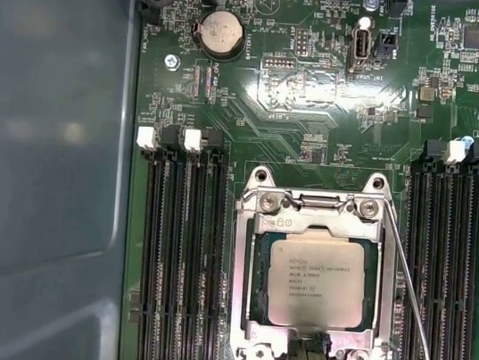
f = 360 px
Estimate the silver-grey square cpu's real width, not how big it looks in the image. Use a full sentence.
The real-world width of the silver-grey square cpu is close to 4.4cm.
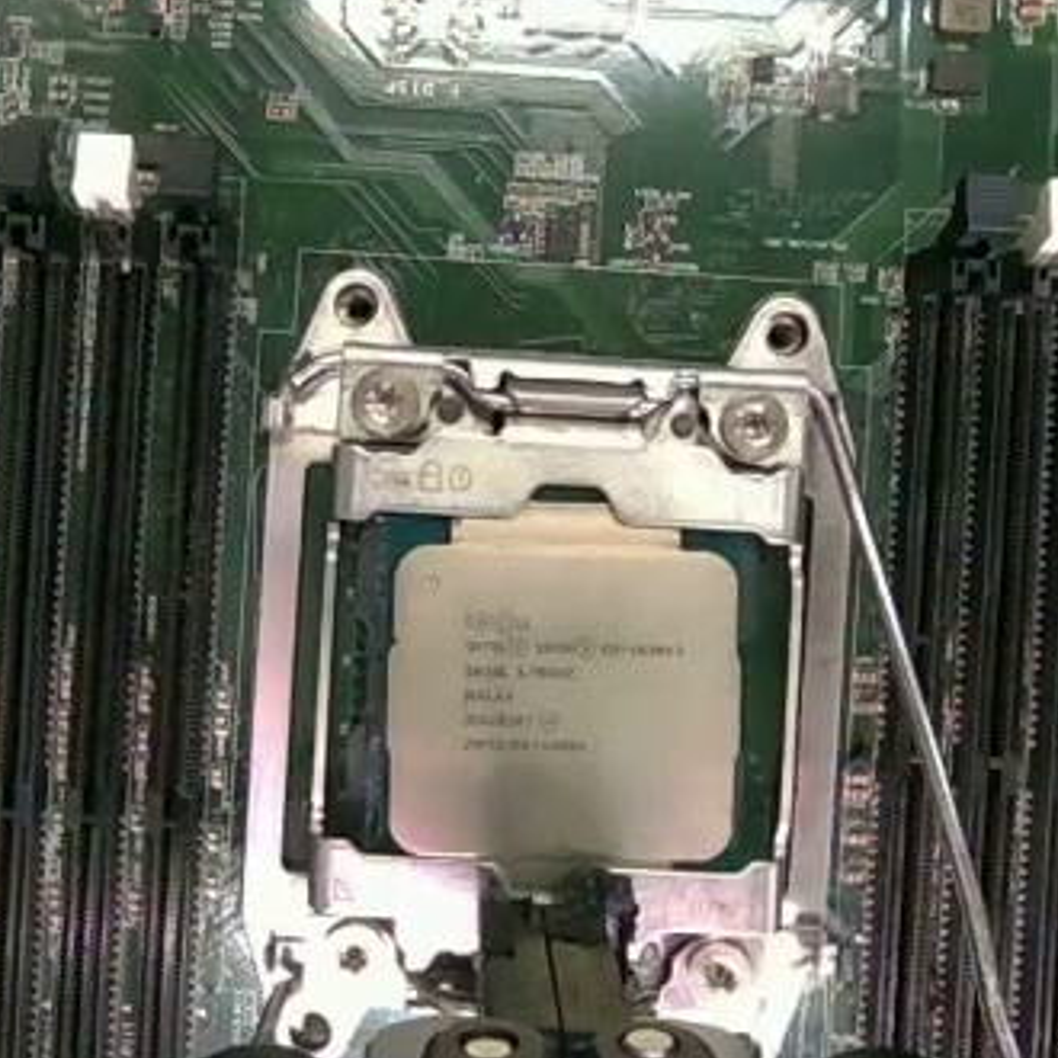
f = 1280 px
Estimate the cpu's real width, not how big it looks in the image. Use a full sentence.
The real-world width of the cpu is close to 4.4cm.
